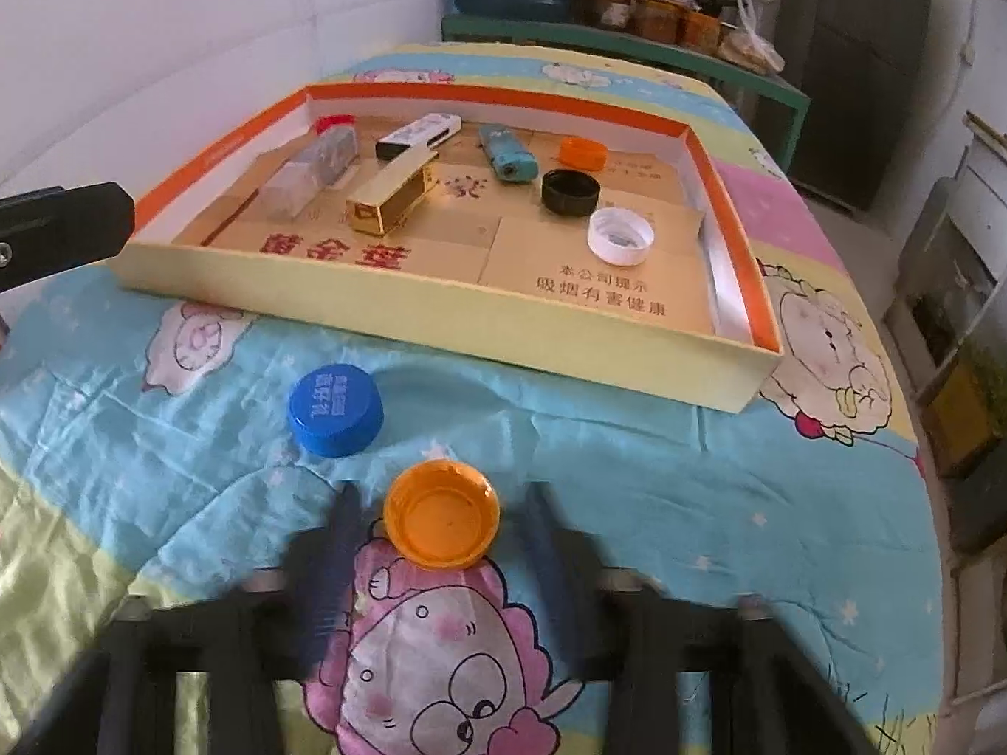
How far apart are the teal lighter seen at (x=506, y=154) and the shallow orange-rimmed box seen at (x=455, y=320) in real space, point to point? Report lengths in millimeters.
137 mm
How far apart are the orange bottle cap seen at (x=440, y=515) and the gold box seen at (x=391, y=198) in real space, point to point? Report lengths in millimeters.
148 mm
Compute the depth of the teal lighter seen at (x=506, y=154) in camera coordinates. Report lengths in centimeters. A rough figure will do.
23 cm
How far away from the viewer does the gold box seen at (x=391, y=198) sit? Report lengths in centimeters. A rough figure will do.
20 cm
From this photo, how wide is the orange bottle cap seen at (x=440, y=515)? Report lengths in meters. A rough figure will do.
0.03 m
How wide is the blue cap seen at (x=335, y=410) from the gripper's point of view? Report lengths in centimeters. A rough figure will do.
3 cm
